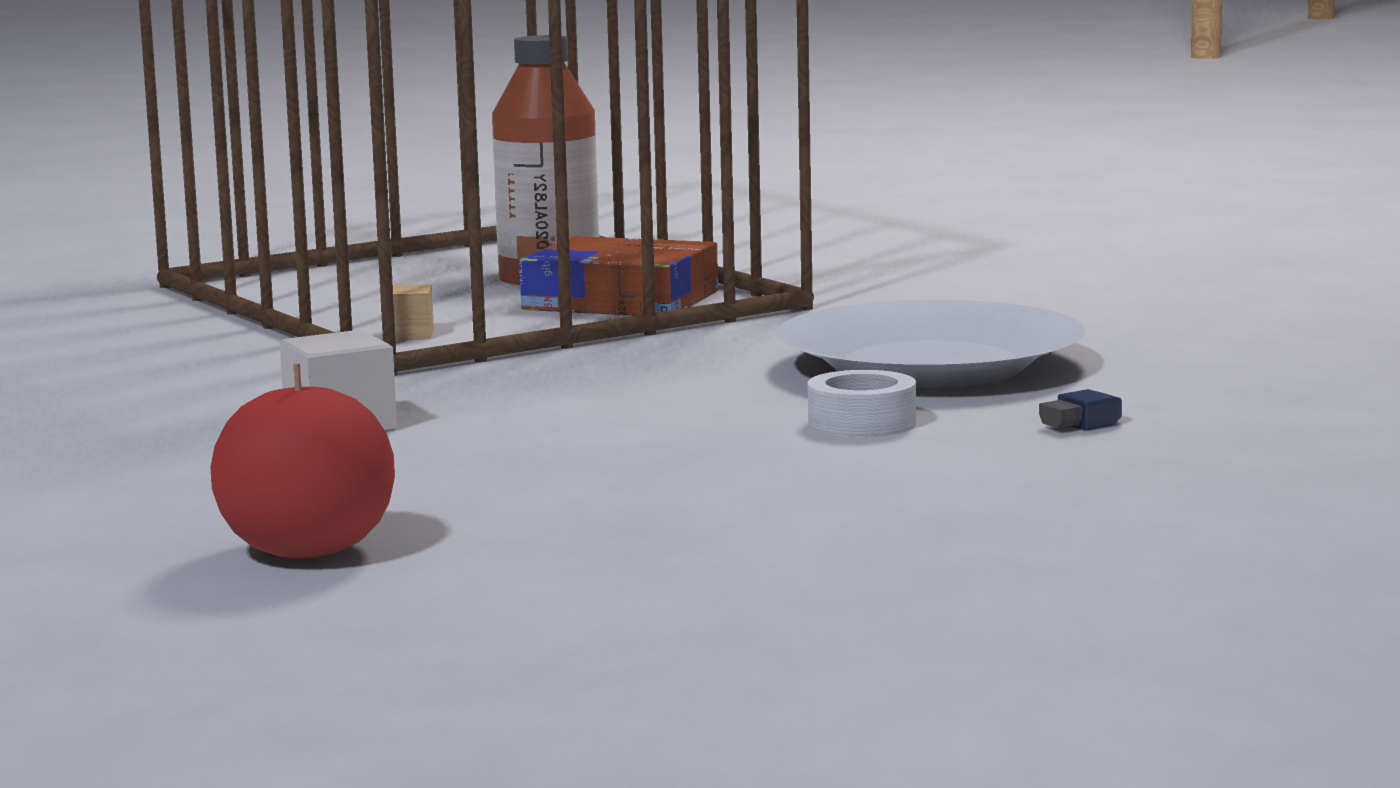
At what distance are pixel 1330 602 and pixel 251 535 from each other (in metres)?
0.387

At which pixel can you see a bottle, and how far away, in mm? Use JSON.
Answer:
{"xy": [534, 158], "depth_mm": 1495}

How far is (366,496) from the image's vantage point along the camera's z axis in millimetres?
986

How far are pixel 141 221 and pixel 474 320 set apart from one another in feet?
1.688

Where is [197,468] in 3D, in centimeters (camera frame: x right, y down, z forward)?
(-21.3, 3.2, 113.9)

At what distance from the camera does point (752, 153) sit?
144.9 cm

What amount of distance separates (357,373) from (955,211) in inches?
24.96

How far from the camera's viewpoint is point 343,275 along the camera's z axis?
132.8cm

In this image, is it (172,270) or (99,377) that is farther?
(172,270)

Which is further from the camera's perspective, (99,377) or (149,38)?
(149,38)

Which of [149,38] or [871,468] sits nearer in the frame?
[871,468]

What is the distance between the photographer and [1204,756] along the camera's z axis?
2.584 feet

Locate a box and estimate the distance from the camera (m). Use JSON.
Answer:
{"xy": [620, 275], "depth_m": 1.422}

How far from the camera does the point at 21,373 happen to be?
132.6cm

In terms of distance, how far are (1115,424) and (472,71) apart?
14.04 inches

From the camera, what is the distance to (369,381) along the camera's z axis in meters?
1.183

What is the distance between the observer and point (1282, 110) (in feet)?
7.045

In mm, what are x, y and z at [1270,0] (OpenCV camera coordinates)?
(647, -446, 3049)

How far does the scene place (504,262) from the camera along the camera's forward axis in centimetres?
152.2
